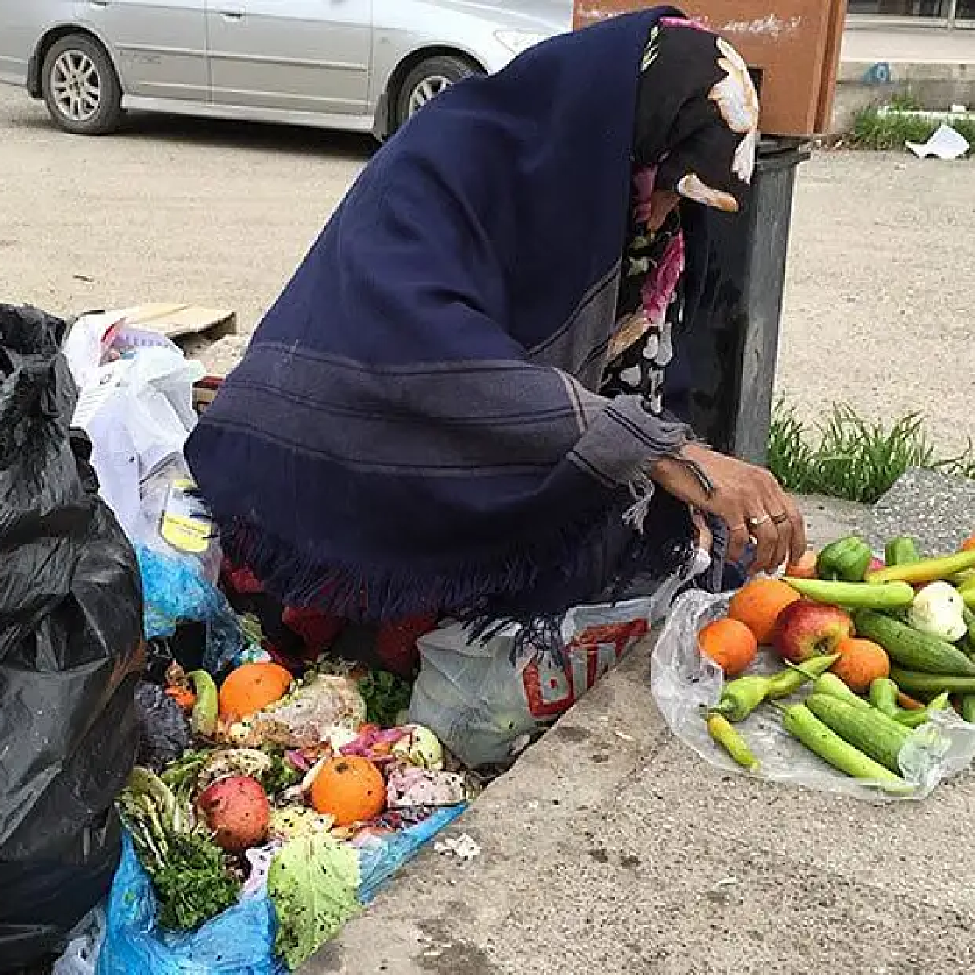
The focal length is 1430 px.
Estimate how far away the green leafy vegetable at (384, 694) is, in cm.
274.6
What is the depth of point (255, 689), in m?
2.672
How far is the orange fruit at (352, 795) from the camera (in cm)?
238.5
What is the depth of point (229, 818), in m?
2.342
